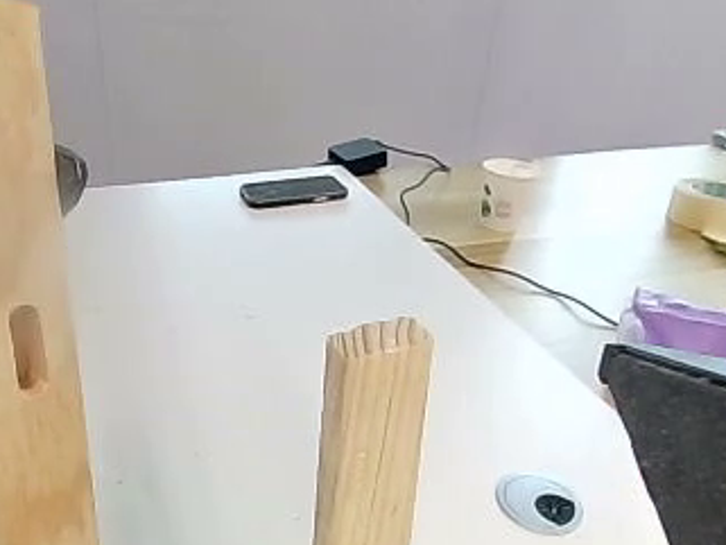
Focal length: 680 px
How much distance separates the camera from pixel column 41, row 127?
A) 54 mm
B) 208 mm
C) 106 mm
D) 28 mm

B

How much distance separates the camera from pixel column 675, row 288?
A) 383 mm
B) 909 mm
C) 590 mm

B

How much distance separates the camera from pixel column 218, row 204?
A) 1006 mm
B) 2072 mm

A

